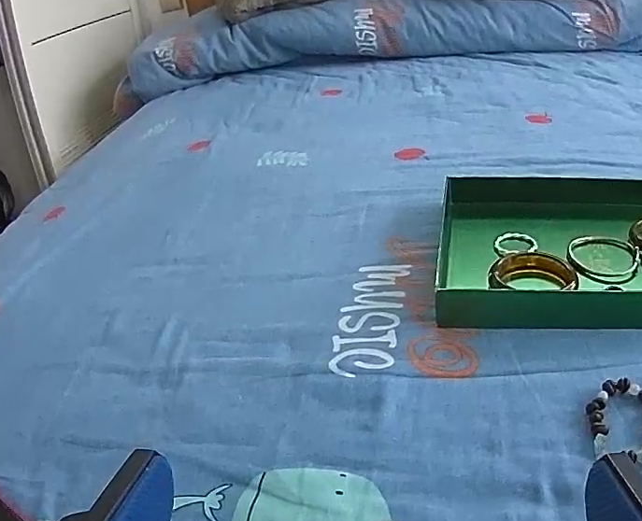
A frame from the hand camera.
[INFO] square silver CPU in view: No.
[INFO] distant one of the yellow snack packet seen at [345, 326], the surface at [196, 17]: Yellow snack packet not found.
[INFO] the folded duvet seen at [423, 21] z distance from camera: 1297 mm.
